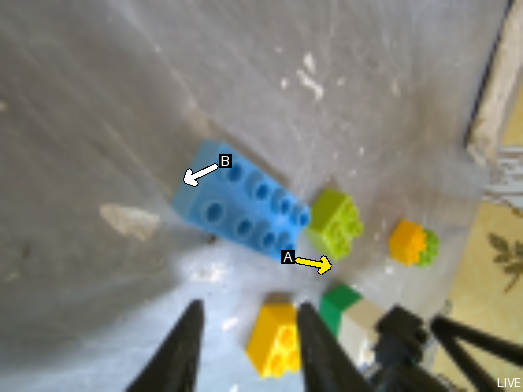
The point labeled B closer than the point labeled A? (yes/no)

Yes.

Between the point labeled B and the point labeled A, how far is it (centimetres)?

14.1 centimetres.

